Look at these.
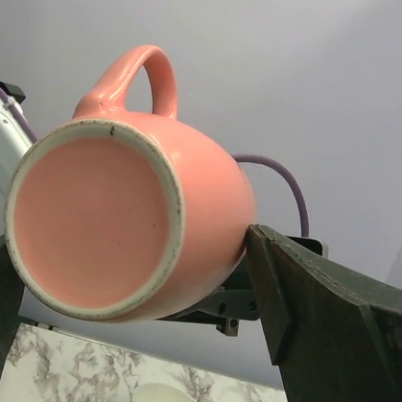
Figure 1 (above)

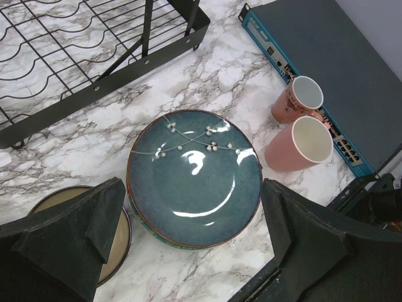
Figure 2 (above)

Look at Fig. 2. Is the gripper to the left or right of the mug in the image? left
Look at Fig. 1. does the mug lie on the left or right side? left
